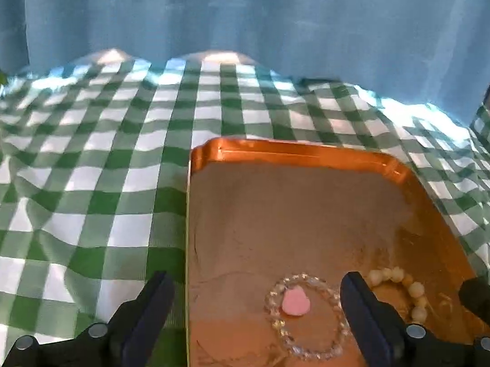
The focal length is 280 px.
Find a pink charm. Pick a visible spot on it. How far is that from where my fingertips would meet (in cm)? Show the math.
Where the fingertips would meet: at (255, 272), depth ≈ 13.1 cm
Pink charm: at (294, 303), depth ≈ 17.6 cm
Forward = object depth − fingertip depth = 17.6 − 13.1 = 4.5 cm
Right of the fingertips ≈ 2.6 cm
Down from the fingertips ≈ 3.5 cm
Straight-line distance = √(forward² + right² + down²) = √(4.5² + 2.6² + 3.5²) = 6.3 cm
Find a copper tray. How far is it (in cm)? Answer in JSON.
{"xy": [300, 154], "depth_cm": 28.6}
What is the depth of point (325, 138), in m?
0.33
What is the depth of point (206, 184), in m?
0.24
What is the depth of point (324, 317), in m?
0.18
